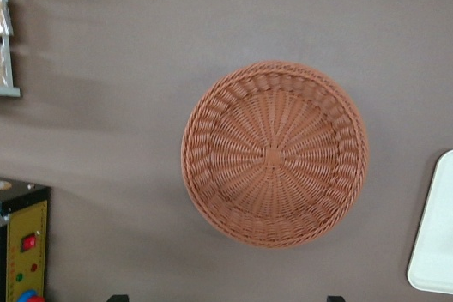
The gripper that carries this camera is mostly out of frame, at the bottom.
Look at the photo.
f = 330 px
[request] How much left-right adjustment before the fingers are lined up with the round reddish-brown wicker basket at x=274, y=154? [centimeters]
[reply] right by 4.7 centimeters
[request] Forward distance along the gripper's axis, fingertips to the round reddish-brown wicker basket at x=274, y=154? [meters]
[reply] 0.409 meters
